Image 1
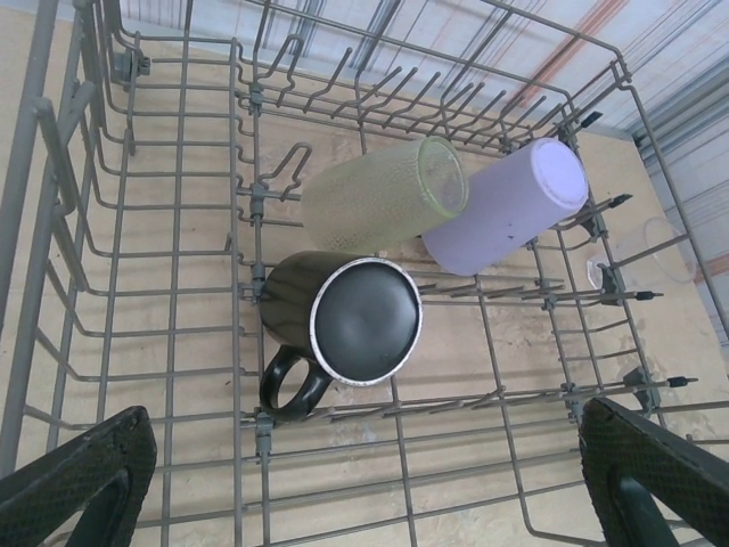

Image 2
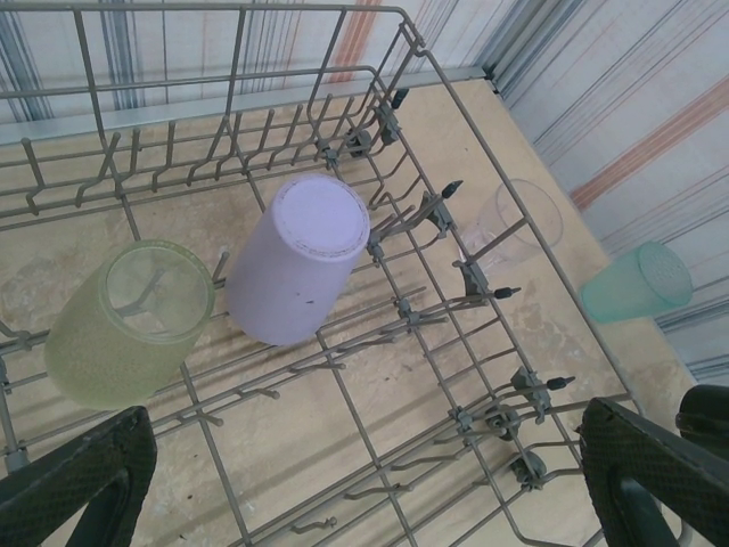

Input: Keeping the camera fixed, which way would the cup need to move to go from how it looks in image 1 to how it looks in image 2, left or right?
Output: left
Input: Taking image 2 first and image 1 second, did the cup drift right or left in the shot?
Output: right
